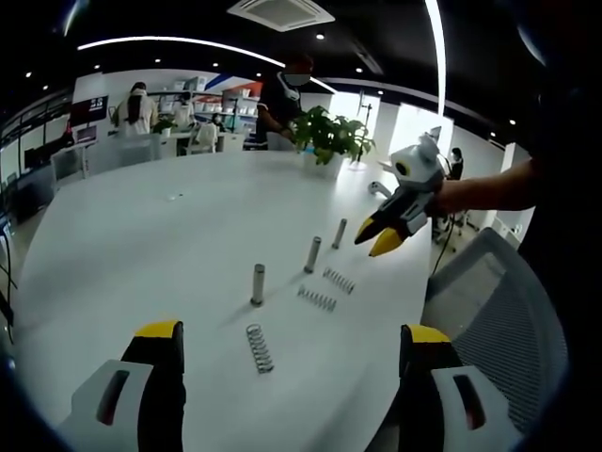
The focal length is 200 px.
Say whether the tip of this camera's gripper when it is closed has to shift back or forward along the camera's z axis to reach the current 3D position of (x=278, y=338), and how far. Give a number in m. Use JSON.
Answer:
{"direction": "forward", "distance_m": 0.074}

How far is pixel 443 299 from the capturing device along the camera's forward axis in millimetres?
271

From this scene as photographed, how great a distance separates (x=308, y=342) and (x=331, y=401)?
7.3 centimetres

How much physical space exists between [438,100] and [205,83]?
5.493 m

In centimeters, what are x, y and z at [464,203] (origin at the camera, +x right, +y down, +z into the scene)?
(26.5, -4.6, 23.0)

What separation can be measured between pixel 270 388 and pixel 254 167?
850 mm

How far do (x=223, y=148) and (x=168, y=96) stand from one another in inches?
103.49

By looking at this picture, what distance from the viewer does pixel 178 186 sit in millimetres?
513

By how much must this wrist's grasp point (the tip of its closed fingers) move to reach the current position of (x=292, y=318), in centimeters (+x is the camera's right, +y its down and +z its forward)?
(-0.9, 4.2, 10.1)

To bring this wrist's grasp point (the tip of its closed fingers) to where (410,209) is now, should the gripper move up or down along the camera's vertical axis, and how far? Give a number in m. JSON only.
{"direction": "up", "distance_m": 0.092}

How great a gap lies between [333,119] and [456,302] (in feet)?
2.785

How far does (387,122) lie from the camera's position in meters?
3.927

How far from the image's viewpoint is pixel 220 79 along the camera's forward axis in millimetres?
3665

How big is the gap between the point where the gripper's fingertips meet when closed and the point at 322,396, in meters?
0.097

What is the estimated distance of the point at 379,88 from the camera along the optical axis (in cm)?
373.4

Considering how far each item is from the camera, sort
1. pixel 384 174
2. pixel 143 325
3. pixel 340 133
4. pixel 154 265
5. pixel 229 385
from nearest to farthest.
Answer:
pixel 229 385, pixel 143 325, pixel 154 265, pixel 340 133, pixel 384 174

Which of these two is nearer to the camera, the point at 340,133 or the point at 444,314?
the point at 444,314

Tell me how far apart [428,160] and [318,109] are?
76.1 centimetres

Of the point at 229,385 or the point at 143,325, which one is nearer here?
the point at 229,385

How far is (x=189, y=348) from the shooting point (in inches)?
6.00

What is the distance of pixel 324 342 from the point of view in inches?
7.60

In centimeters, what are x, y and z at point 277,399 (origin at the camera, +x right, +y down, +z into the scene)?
(-1.7, 14.7, 12.9)

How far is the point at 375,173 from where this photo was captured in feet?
4.647

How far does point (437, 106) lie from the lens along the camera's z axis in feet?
9.940

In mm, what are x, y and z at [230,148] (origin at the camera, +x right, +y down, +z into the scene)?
(-1028, -1310, 2775)

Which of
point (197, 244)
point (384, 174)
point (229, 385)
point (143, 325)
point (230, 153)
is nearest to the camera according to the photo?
point (229, 385)

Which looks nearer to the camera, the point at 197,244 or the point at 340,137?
the point at 197,244
